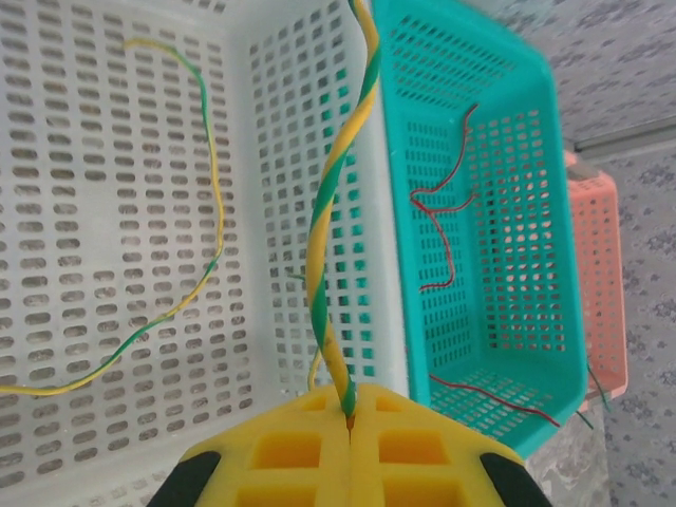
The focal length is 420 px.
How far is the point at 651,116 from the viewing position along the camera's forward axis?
2.150 ft

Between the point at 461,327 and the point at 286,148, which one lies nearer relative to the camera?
the point at 286,148

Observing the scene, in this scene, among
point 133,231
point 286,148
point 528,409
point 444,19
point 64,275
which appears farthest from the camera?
point 528,409

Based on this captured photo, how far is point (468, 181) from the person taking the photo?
0.467 metres

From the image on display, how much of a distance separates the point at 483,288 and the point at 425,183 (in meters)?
0.138

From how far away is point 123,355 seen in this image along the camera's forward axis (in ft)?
0.771

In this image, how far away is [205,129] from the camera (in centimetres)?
25.7

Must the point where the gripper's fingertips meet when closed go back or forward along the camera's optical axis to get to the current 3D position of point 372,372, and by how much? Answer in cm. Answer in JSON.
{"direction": "forward", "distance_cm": 15.4}

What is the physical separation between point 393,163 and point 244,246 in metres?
0.118

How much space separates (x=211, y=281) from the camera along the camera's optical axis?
276 millimetres

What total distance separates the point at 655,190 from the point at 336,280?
719mm

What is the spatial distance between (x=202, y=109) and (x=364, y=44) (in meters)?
0.106

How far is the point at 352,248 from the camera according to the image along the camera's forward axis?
0.247m

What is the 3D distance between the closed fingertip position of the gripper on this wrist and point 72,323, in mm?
195

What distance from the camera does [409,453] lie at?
0.072 meters

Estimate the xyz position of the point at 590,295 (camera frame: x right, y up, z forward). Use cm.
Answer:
(36.1, -6.0, 59.8)

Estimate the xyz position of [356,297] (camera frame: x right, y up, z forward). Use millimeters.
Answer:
(8, -26, 247)

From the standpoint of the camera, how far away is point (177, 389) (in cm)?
25.4

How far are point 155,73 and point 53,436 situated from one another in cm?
21.6

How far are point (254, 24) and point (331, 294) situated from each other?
185 mm

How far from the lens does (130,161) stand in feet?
0.809

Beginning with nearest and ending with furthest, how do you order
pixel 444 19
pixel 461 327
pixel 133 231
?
pixel 133 231
pixel 444 19
pixel 461 327

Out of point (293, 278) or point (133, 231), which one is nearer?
point (133, 231)

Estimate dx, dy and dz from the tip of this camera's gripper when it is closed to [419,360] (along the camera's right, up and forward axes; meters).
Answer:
(0.045, -0.029, 0.158)

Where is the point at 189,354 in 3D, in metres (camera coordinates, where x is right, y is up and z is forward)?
(-0.097, -0.063, 0.260)

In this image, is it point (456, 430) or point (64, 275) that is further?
point (64, 275)

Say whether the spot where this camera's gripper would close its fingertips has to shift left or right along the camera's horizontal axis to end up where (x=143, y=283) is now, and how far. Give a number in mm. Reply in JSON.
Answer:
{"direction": "left", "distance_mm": 120}
